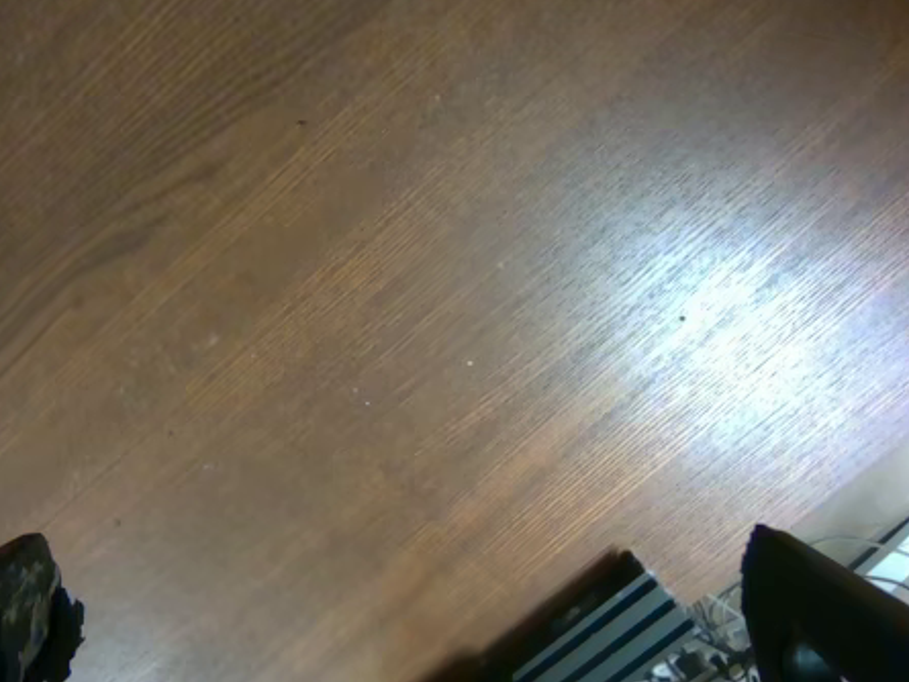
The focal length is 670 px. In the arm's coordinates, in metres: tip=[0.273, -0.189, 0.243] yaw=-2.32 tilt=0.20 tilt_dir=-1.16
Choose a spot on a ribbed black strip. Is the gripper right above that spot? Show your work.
Ribbed black strip: pixel (548, 662)
Where the gripper would land: (339, 278)
Gap right in the picture ~ 0.122 m
Gap up in the picture ~ -0.231 m
Picture right, in the arm's axes = (cos(yaw), sin(yaw)) = (cos(-2.32), sin(-2.32)) = (-0.681, -0.732)
Picture up, in the arm's axes = (-sin(yaw), cos(yaw)) = (0.732, -0.681)
Move = gap right * picture right + gap up * picture up = 0.122 * (-0.681, -0.732) + (-0.231) * (0.732, -0.681) = (-0.252, 0.068) m
New position = tip + move = (0.273, -0.189) + (-0.252, 0.068) = (0.021, -0.121) m
Length of the move = sqrt((-0.252)**2 + 0.068**2) = 0.261 m
Lined up (within 0.02 m)? 0.261 >= 0.02, so no
